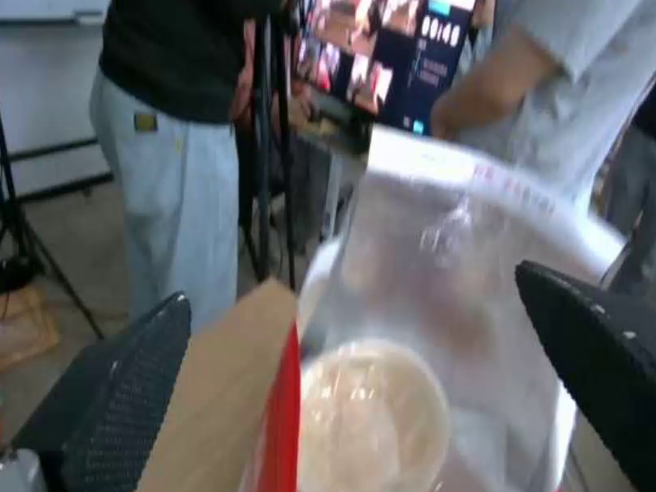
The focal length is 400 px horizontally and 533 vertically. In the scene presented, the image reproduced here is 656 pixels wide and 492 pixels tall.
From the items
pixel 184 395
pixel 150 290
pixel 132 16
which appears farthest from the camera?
pixel 150 290

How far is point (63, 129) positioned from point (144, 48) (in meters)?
1.859

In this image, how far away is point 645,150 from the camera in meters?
1.696

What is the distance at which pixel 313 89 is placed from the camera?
1513 millimetres

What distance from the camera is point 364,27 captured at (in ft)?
4.398

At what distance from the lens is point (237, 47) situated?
861 mm

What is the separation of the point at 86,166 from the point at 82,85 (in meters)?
0.395

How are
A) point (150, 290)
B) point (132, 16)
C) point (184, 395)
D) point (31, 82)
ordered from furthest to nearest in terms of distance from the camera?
point (31, 82), point (150, 290), point (132, 16), point (184, 395)

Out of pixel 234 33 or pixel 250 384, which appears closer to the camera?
pixel 250 384

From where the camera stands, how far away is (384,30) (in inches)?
51.24

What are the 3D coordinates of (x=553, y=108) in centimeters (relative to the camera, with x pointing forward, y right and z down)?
(62.6, 35.4, -16.2)

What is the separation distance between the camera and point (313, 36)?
146.1cm

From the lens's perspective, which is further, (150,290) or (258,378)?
(150,290)

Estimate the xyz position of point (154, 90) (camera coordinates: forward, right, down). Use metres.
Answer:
(0.796, -0.355, -0.237)

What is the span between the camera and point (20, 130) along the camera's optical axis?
6.782 feet

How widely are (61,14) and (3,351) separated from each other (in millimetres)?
1243

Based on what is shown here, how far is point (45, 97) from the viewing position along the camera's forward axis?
2.096 metres

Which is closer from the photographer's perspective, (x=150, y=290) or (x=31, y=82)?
(x=150, y=290)

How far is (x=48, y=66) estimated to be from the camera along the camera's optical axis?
2059mm

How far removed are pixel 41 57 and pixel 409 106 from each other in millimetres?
1957

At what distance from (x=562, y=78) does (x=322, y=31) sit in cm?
99.0

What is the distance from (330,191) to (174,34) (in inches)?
33.22

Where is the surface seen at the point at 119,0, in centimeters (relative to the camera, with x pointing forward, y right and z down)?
(77.2, -41.4, -36.5)
